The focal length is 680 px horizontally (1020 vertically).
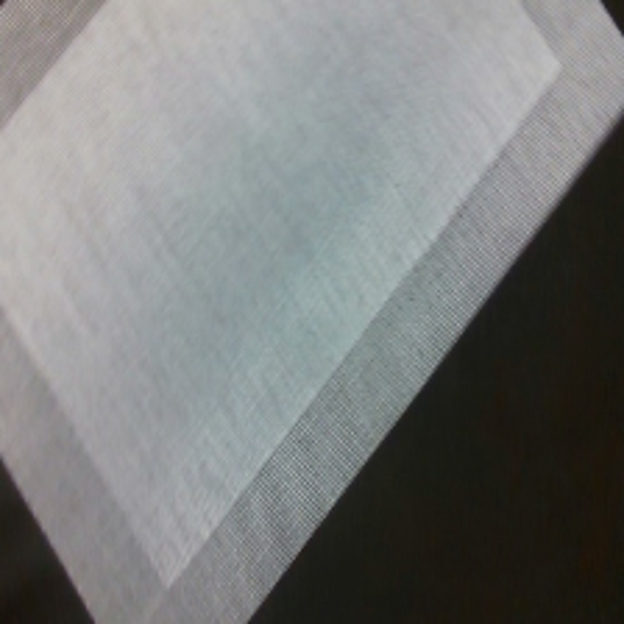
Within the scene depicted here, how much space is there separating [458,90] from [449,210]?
0.184 ft

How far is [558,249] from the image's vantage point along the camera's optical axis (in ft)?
1.501

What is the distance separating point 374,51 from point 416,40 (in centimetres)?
2.9

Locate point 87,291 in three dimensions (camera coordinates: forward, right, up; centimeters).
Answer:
(44.4, -15.1, 0.9)

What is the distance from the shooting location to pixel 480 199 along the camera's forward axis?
1.509 ft

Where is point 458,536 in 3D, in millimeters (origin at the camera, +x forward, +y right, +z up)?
(437, 87, -95)

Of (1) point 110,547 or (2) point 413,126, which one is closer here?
(1) point 110,547

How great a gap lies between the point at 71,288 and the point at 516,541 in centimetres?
30.5

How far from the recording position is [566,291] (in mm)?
455

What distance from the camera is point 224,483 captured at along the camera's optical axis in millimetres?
436

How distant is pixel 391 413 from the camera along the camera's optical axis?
1.456 ft

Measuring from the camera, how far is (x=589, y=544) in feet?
1.443

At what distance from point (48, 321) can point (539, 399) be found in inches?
12.52

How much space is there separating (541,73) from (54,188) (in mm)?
329

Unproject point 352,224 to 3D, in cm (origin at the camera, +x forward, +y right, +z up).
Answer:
(45.5, 2.0, 3.9)

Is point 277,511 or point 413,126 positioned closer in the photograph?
point 277,511

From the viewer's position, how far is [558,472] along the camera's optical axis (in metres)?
0.443

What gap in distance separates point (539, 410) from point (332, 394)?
0.134 m

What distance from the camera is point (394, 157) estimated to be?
18.13 inches

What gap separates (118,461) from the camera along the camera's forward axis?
0.435 m
